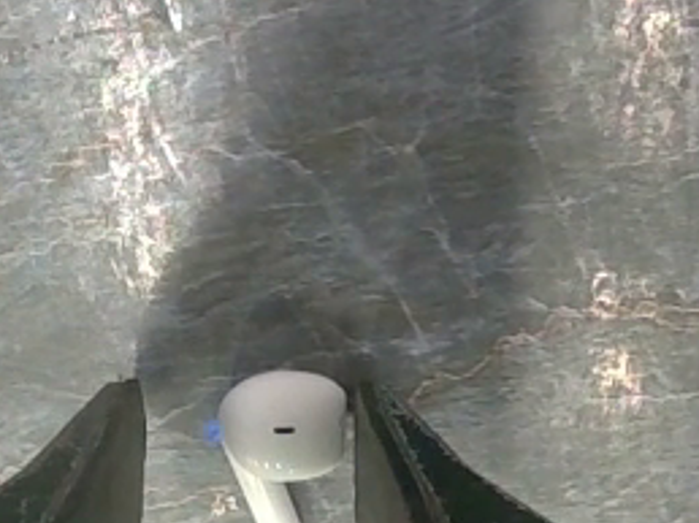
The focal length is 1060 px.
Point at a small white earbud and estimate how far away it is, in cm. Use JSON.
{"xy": [283, 418], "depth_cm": 14.9}
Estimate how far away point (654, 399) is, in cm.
14.5
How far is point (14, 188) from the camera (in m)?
0.147
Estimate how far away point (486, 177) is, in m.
0.136
